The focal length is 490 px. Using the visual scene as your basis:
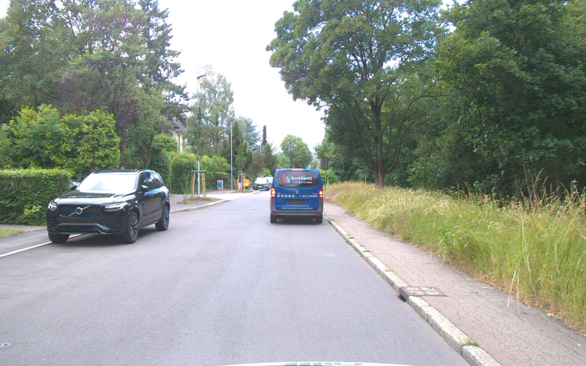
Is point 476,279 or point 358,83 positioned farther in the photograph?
point 358,83

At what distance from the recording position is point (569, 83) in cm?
1631

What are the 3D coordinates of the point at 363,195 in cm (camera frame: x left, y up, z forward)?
(-284, -64, 2140)

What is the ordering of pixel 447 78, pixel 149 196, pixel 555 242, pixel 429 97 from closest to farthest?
pixel 555 242 → pixel 149 196 → pixel 447 78 → pixel 429 97

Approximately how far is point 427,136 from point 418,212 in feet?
114

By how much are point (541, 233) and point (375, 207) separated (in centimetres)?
744

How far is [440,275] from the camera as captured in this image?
24.7 ft

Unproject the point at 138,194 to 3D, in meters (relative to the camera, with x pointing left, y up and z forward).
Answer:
(4.03, -0.35, 12.49)

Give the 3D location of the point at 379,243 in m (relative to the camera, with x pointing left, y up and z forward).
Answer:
(-1.85, -1.37, 11.14)

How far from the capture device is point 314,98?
37.7 metres

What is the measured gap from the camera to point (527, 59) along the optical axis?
1594 centimetres

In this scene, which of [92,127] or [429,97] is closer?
[92,127]

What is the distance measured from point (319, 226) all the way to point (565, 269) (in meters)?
10.7

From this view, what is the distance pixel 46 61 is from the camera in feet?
86.9

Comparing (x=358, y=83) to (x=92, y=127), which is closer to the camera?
(x=92, y=127)

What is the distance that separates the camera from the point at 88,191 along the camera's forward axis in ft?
41.4

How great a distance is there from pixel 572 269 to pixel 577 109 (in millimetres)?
12588

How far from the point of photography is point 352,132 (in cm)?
3748

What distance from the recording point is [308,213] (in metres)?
16.3

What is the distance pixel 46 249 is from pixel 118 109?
17.2 m

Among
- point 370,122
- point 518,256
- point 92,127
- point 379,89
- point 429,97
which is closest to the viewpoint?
point 518,256

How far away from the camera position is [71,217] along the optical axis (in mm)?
11053

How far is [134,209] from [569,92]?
13974 mm
